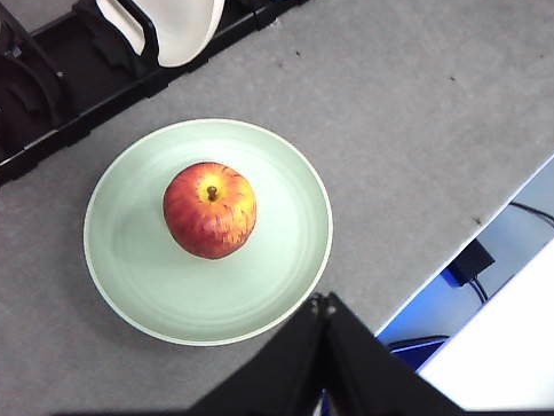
**The green plate at pixel [186, 299] lands on which side, left or right, if the image is flipped top-to-bottom?
A) right
B) left**
B

**Is the green plate at pixel [186, 299]'s pixel x-coordinate less than half the image width?
A) no
B) yes**
B

**Would someone be mistaken to describe the green plate at pixel [186, 299] as smaller than the apple?
A) no
B) yes**
B

